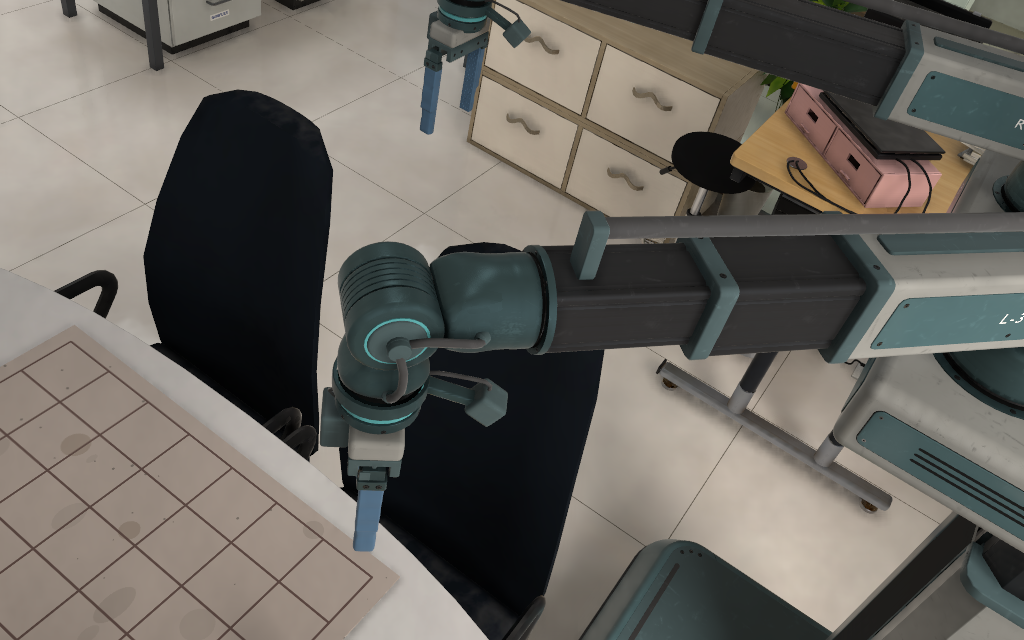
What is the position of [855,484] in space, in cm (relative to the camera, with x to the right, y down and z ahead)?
(89.8, 43.0, 223.5)

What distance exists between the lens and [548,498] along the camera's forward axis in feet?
3.87

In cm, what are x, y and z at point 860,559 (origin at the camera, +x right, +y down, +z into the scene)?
(87.4, 60.1, 214.3)

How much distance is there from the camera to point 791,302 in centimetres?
61.4

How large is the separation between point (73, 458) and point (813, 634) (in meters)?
1.37

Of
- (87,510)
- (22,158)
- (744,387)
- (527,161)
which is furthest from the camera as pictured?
(527,161)

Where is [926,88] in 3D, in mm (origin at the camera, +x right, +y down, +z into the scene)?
(461, -258, 951)

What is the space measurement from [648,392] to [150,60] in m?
2.14

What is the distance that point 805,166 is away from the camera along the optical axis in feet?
6.26

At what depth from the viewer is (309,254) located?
1.28 m

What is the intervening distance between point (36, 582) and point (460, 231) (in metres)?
1.94

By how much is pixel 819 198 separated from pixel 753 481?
80.9cm

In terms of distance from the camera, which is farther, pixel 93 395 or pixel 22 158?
pixel 22 158

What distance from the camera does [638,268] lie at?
1.968 feet

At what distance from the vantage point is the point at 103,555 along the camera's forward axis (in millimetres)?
985

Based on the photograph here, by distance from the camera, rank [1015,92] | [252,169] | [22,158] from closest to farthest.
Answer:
[1015,92]
[252,169]
[22,158]

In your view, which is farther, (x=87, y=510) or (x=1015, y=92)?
(x=87, y=510)

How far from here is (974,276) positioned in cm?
64.3

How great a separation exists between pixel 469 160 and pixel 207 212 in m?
1.76

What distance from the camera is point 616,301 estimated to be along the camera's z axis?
578 mm

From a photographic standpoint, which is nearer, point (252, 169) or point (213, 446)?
point (213, 446)

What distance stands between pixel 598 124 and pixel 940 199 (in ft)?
3.79

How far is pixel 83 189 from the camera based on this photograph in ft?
8.45
